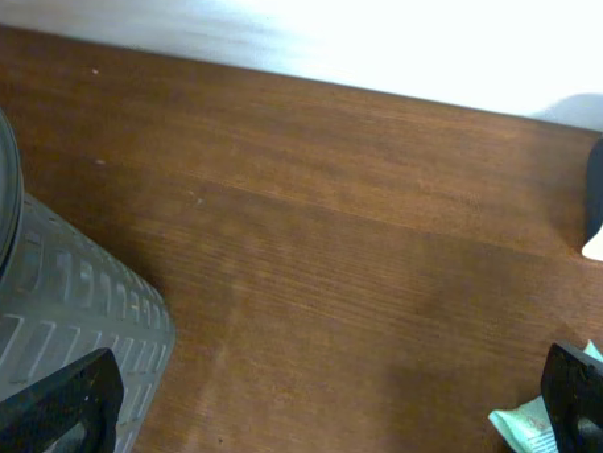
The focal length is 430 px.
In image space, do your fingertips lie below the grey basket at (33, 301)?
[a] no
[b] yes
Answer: [b]
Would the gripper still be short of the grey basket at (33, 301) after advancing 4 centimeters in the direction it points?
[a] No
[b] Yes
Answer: [b]
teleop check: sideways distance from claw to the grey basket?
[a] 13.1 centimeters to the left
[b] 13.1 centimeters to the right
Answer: [a]
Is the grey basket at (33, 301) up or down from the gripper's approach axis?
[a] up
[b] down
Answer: [b]
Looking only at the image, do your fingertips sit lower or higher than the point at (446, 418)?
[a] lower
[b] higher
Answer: [b]
